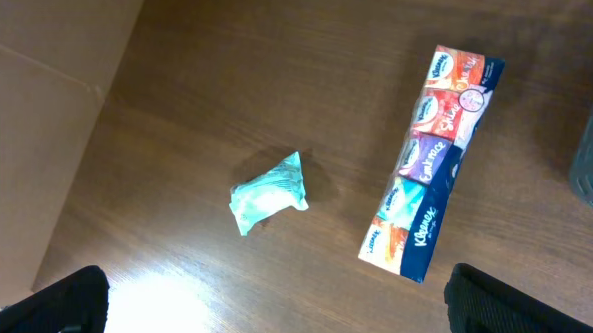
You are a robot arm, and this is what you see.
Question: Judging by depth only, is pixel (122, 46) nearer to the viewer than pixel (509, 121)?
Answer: Nope

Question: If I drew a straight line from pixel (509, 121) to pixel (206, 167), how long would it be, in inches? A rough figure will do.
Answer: About 17 inches

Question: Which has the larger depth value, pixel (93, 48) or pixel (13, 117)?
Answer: Pixel (93, 48)

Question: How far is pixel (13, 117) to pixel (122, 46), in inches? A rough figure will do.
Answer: About 9 inches

